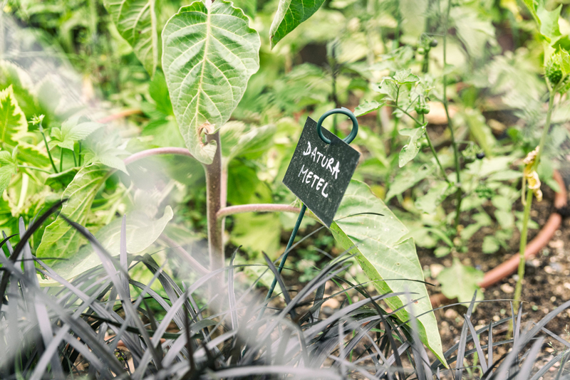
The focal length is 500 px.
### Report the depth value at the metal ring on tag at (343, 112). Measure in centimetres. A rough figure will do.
43 centimetres

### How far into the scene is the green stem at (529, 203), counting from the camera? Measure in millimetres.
595 millimetres

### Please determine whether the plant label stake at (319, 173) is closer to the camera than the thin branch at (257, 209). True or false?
true

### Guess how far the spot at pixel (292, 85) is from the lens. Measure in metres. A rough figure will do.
0.82 metres

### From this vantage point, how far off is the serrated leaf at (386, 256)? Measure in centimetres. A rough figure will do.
51 centimetres

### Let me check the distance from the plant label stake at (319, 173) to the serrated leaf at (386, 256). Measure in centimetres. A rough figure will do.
12 centimetres

